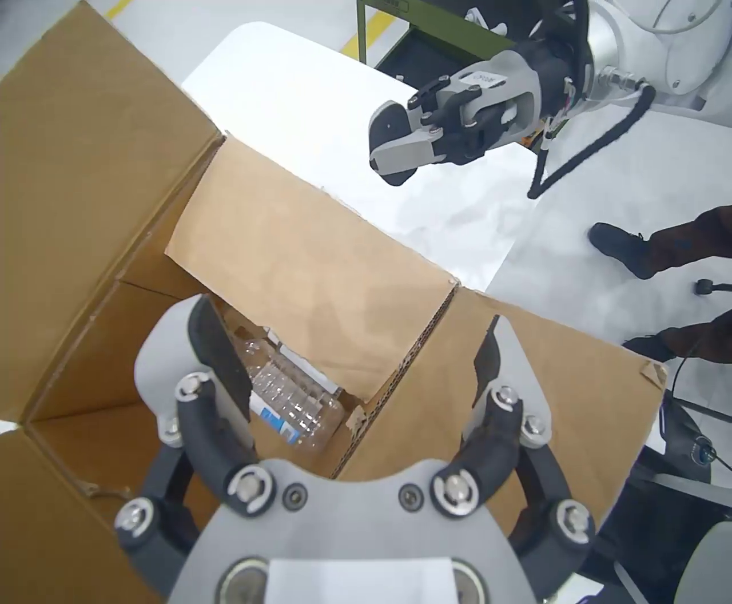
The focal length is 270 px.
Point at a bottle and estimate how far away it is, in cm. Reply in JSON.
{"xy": [288, 399], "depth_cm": 33.2}
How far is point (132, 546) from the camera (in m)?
0.057
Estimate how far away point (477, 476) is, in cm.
6.3
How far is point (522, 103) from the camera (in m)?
0.176
